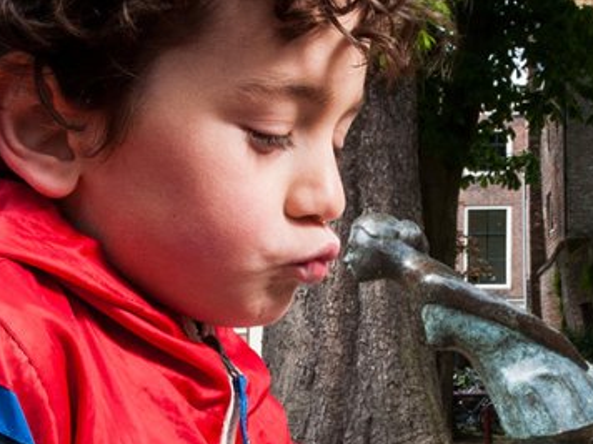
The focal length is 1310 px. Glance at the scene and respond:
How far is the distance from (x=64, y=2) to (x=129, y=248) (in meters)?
0.24

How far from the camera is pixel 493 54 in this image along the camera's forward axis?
649 inches

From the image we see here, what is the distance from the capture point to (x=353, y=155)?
1004 cm

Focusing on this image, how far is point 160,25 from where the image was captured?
1.23 m

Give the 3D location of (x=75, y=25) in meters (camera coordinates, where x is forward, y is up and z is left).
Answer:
(1.20, 0.17, 0.19)

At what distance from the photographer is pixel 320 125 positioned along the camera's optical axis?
130 cm

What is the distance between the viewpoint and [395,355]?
9998mm

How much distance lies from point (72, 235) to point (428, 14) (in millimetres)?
532

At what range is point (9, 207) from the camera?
1.24 meters

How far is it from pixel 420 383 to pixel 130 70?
29.5 feet

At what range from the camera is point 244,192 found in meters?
1.24

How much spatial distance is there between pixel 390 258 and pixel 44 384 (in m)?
1.06

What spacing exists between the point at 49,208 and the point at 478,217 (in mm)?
38054

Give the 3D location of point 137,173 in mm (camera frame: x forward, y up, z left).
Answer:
(1253, 44, 147)

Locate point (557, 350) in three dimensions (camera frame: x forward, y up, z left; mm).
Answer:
(1866, -185, -378)

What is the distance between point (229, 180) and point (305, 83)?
0.39 ft

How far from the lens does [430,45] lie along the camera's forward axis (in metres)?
3.92

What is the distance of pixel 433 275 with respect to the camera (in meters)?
1.97
